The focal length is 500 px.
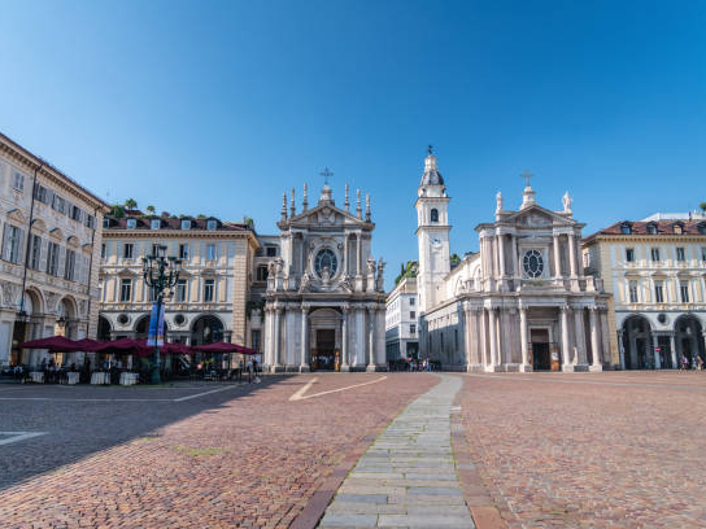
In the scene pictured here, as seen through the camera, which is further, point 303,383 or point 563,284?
point 563,284

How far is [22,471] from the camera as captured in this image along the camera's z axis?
7529mm

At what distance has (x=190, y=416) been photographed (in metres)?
13.8

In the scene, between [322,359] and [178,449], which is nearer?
[178,449]

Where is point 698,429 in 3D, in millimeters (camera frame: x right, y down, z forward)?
(7585, 3630, 10912)

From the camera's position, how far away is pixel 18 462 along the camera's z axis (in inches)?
321

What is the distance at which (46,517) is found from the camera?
5445 millimetres

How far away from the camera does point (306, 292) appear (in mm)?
51302

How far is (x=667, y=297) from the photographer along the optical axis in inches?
2068

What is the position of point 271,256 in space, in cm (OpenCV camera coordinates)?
(-972, -100, 6023)

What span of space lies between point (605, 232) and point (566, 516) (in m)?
55.5

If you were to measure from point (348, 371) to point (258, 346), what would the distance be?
35.3 feet

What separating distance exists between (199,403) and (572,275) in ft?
147

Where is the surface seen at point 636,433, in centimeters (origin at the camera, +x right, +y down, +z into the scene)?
(598, 357, 1051)

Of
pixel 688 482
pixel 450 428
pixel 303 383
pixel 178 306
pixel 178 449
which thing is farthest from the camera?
pixel 178 306

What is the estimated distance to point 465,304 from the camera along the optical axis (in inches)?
2046

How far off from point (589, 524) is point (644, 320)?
2265 inches

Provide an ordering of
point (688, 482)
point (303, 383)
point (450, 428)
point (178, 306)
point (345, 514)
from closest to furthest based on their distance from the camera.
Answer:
point (345, 514)
point (688, 482)
point (450, 428)
point (303, 383)
point (178, 306)

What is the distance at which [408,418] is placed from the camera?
13079 millimetres

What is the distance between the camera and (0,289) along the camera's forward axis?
2911 cm

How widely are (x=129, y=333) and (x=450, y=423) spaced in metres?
43.9

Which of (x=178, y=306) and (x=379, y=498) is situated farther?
(x=178, y=306)

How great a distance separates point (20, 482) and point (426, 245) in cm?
6830
